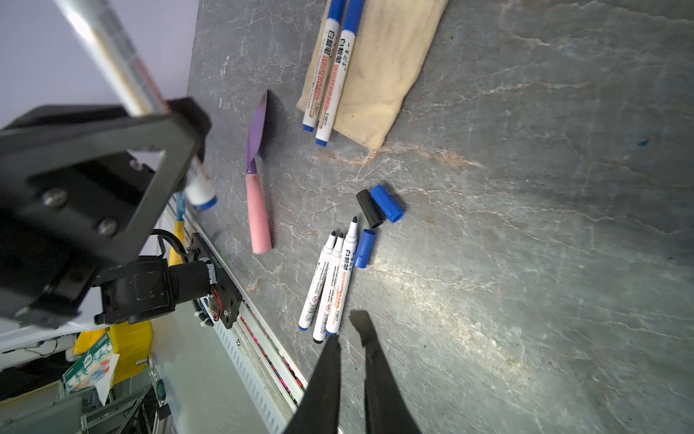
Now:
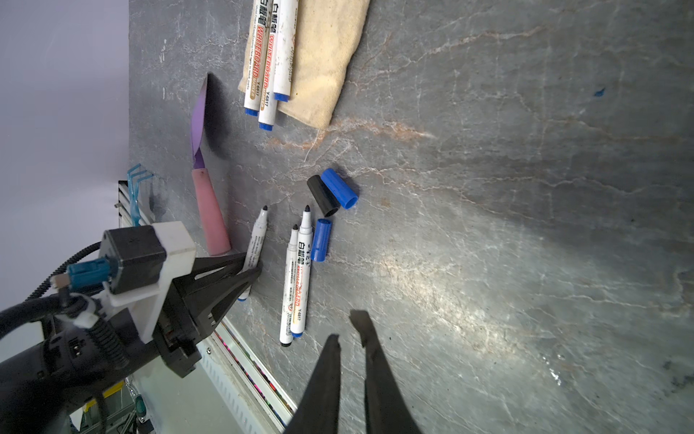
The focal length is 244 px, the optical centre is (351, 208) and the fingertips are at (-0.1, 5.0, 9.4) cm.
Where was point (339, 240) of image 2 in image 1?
[381, 251]
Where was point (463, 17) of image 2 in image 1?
[518, 66]
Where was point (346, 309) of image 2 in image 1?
[383, 314]
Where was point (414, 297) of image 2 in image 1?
[452, 309]
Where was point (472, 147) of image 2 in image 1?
[519, 179]
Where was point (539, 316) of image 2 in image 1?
[576, 338]
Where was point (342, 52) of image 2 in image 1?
[401, 85]
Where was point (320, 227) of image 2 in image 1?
[365, 237]
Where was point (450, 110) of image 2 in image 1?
[499, 145]
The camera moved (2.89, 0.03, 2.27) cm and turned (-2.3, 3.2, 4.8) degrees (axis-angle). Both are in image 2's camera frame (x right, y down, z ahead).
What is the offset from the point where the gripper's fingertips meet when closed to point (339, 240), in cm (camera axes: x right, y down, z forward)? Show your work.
Match in image 1: (381, 251)
Lens distortion: small
With the camera's turn undone = (381, 251) rotated by (2.3, -3.2, -4.8) degrees = (370, 239)
Disparity in x = 370 - 339 = 31 px
Pixels from centre = 370 - 351 = 19 px
Depth = (focal length * move right - pixels from centre * move ahead) / disparity = (244 * 2.89 - 19 * 2.27) / 31 = (705.16 - 43.13) / 31 = 662.03 / 31 = 21.4 cm
Right of the camera ~ -1.1 cm
Down from the camera ~ 2.6 cm
Offset = (right, down, depth) - fingertips = (-1.1, 2.6, 21.4) - (-0.1, 5.0, 9.4) = (-1.0, -2.4, 12.0) cm
Is that point where the fingertips would close? no
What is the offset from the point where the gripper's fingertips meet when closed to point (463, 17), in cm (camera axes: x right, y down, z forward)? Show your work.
Match in image 1: (518, 66)
Lens distortion: small
With the camera's turn undone = (518, 66) rotated by (2.3, -3.2, -4.8) degrees = (490, 45)
Disparity in y = 45 - 17 = 28 px
Pixels from centre = 45 - 208 = -163 px
Depth = (focal length * move down - pixels from centre * move ahead) / disparity = (244 * 0.03 - (-163) * 2.27) / 28 = (7.32 - (-370.01)) / 28 = 377.33 / 28 = 13.5 cm
Right of the camera ~ 6.2 cm
Down from the camera ~ -10.0 cm
Offset = (right, down, depth) - fingertips = (6.2, -10.0, 13.5) - (-0.1, 5.0, 9.4) = (6.3, -15.0, 4.1) cm
Is that point where the fingertips would close? no
